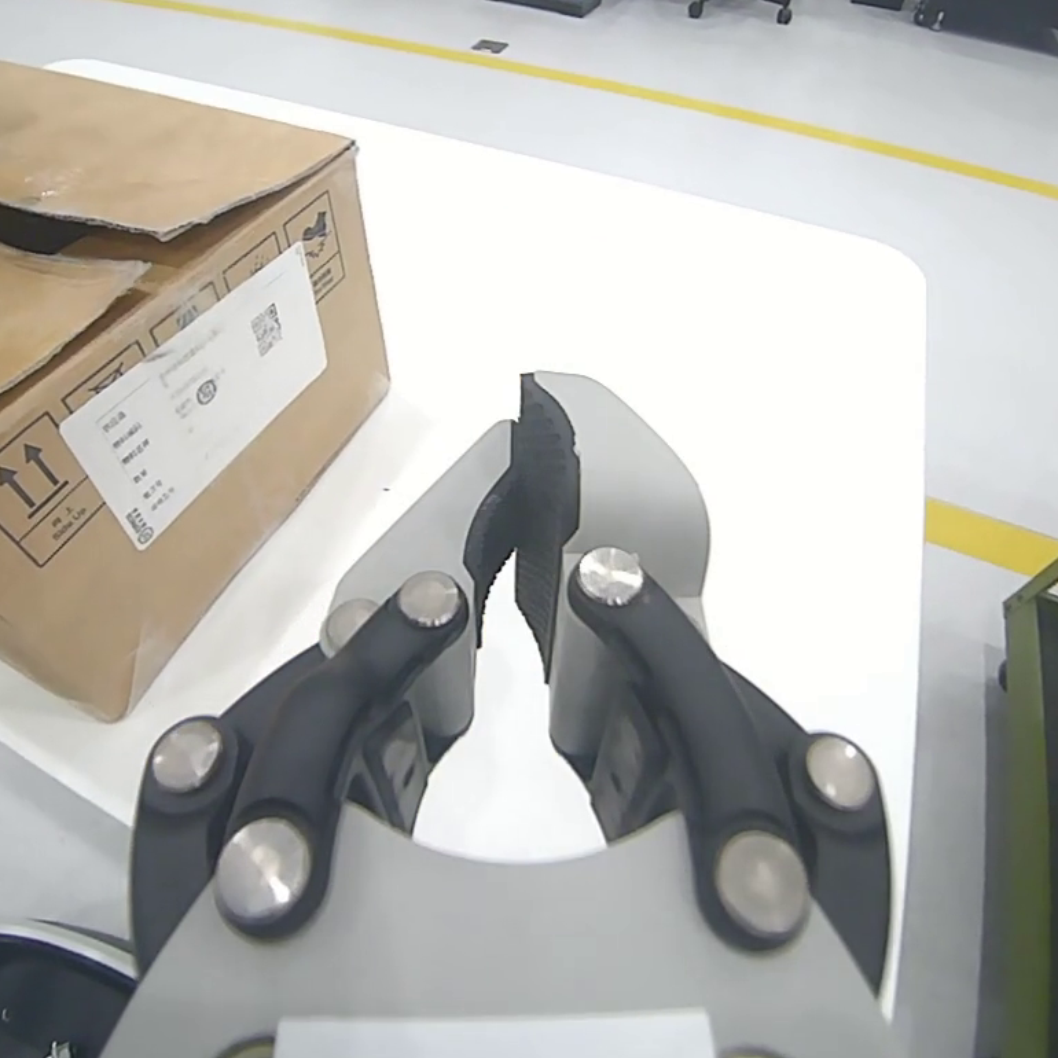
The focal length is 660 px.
Which is at a greater distance from the camera, the cardboard box at (61, 448) or the white label at (183, 412)? Answer in JSON.
=> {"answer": "white label"}
Determine the length of the white label at (183, 412). Report lengths in inches. Answer in JSON.
=> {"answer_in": 4.8}
how far away is the cardboard box at (61, 448) from the white label at (183, 412)
Report lengths in inches. Answer in JSON.
=> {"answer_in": 2.0}
